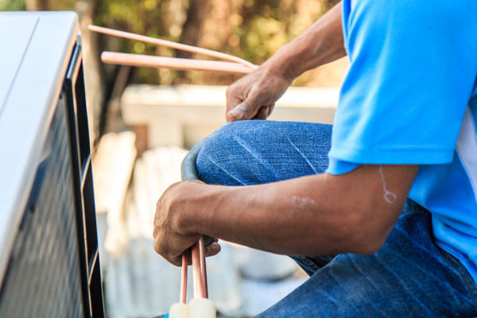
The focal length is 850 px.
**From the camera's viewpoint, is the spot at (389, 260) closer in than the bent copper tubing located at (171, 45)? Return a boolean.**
True

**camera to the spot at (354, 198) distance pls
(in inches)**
35.4 inches.

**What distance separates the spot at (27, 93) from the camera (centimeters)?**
81.8 centimeters.

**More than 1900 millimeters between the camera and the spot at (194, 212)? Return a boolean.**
False

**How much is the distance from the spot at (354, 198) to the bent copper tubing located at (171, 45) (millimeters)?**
463 millimeters.

